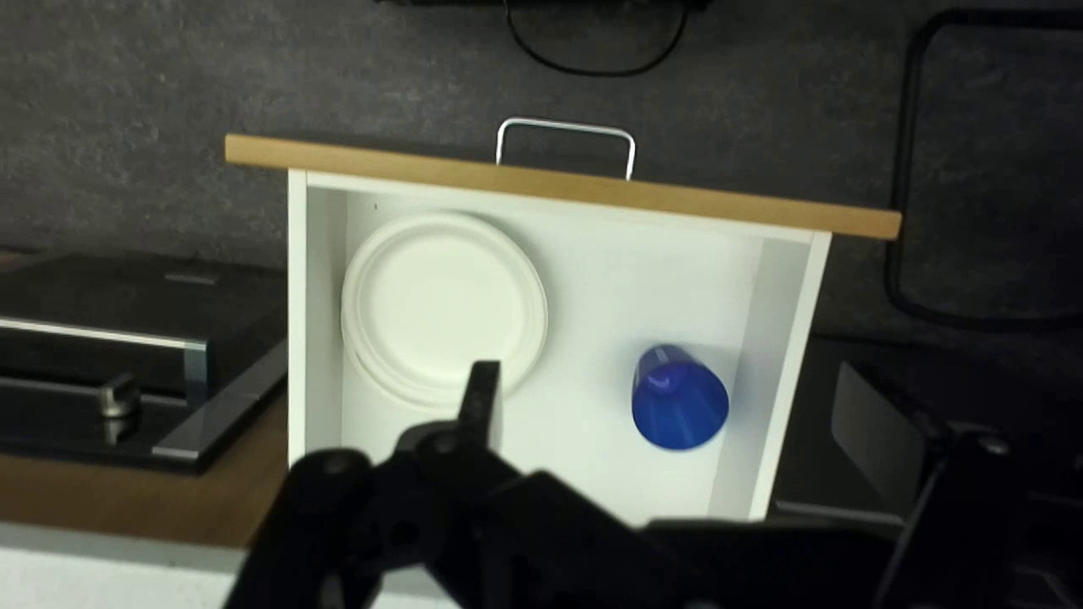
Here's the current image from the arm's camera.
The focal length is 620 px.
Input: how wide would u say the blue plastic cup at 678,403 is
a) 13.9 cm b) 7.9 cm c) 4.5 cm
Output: b) 7.9 cm
